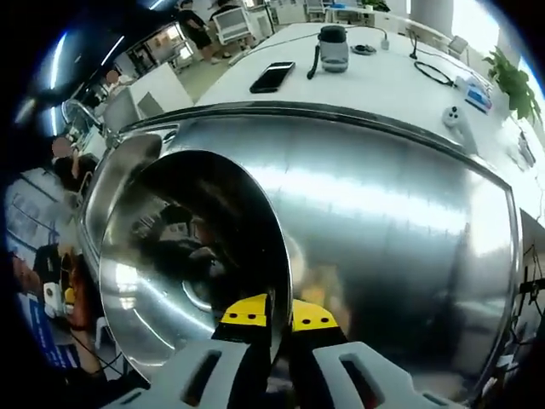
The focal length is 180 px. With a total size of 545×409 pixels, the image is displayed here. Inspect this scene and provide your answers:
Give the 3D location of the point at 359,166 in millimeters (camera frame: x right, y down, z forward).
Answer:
(90, -49, 191)

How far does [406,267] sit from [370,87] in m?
0.384

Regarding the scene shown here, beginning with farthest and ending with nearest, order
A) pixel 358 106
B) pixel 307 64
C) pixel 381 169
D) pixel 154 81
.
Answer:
1. pixel 154 81
2. pixel 307 64
3. pixel 358 106
4. pixel 381 169

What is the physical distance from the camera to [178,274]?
0.152 metres

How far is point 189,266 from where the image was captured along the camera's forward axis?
6.22 inches

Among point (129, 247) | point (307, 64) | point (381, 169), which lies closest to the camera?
point (129, 247)

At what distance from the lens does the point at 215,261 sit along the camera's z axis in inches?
6.28

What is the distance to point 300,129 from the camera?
228mm

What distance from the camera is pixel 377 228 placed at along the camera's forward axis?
16.3 centimetres

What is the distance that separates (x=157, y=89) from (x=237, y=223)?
1.949 m

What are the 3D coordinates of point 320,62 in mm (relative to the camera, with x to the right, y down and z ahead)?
(106, -405, 367)

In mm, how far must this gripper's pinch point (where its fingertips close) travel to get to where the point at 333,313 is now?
57

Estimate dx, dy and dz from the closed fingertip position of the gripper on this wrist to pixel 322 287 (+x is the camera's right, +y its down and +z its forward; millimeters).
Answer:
(26, 18, 27)

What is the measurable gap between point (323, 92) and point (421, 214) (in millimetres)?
307

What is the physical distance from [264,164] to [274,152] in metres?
0.021

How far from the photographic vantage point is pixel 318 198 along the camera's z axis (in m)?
0.187

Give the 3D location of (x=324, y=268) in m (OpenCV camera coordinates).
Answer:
(0.040, 0.056, 0.160)

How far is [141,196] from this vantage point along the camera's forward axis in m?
0.130

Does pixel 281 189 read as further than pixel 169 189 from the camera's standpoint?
Yes

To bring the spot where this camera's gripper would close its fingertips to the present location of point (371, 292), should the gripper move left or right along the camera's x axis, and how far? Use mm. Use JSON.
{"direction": "right", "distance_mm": 73}

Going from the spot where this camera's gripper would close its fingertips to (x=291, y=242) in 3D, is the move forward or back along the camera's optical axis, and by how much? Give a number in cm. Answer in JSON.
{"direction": "forward", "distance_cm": 4.9}

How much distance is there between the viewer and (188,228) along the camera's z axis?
0.153 meters

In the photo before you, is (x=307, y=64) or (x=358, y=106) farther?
(x=307, y=64)

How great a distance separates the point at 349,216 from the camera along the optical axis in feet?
0.570

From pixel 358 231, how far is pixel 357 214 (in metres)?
0.018

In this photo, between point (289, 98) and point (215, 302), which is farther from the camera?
point (289, 98)

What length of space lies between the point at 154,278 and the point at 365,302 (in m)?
0.204
